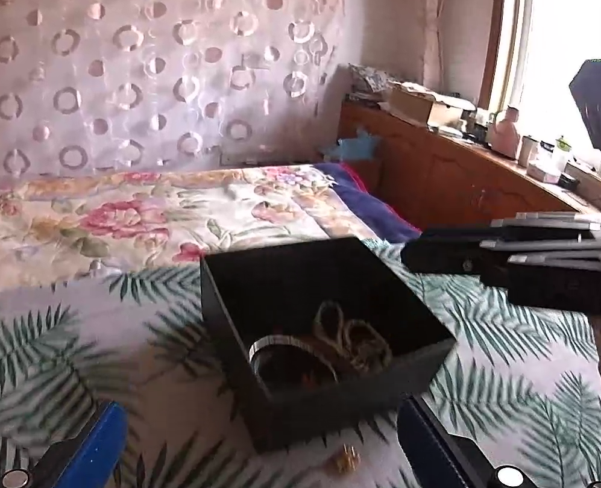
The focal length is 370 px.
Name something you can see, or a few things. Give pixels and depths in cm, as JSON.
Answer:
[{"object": "black open box", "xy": [327, 331], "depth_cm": 27.5}, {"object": "cluttered wooden shelf", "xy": [475, 150], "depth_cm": 145.0}, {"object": "floral quilt", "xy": [167, 217], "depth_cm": 104.5}]

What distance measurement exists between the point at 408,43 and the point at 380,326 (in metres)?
2.295

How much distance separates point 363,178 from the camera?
1.950 meters

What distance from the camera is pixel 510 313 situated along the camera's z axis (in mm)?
344

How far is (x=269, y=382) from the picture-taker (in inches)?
8.88

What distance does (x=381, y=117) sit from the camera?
6.417ft

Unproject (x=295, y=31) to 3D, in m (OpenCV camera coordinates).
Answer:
(0.003, -1.223, 1.875)

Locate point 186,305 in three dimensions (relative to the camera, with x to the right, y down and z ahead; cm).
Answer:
(-9.1, 4.9, 28.5)

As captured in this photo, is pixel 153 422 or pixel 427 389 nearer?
pixel 153 422

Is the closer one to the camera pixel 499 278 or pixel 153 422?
pixel 499 278

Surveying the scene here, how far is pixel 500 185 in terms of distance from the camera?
1.350m

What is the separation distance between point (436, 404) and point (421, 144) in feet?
5.541

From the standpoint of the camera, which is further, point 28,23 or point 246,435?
point 28,23

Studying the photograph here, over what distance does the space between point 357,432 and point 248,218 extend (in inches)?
36.40

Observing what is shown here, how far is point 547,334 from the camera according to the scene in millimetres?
324

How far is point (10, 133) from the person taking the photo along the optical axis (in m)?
1.444

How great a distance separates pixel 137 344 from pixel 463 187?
61.61 inches

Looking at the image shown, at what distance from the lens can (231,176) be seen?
53.23 inches
